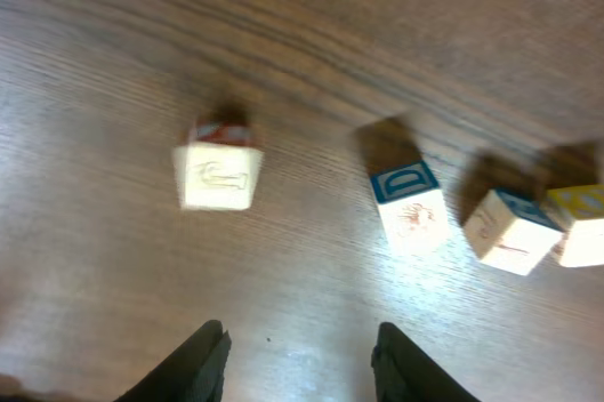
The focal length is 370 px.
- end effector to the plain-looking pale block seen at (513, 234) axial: 3.4 inches
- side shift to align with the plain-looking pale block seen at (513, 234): Right by 4.1 inches
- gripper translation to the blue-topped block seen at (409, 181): Right by 2.1 inches, then up by 0.3 inches, then forward by 3.8 inches
